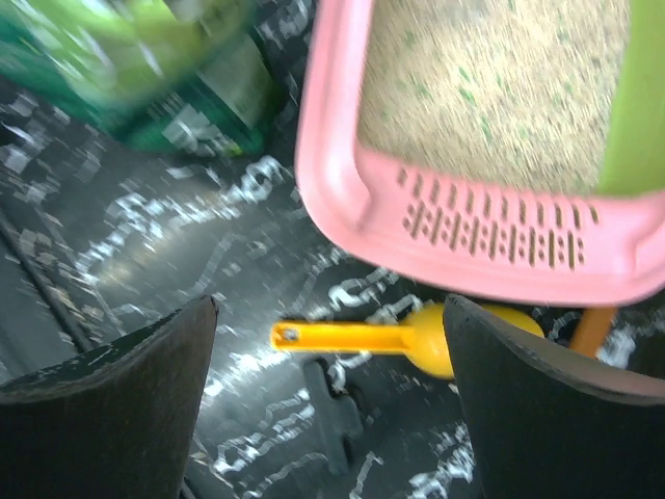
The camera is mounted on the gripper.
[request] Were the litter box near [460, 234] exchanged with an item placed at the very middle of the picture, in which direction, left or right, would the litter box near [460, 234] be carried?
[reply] left
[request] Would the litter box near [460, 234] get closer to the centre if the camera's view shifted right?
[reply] yes
